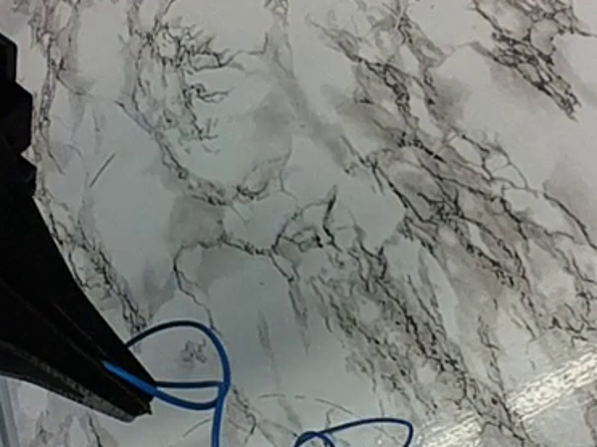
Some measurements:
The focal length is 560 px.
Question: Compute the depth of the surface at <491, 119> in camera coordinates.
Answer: approx. 27.7 cm

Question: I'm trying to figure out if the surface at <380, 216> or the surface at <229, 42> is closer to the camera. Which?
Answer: the surface at <380, 216>

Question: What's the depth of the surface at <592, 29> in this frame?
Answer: approx. 27.3 cm

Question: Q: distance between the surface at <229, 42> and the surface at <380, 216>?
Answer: approx. 16.8 cm

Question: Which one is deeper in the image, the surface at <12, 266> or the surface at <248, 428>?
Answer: the surface at <248, 428>

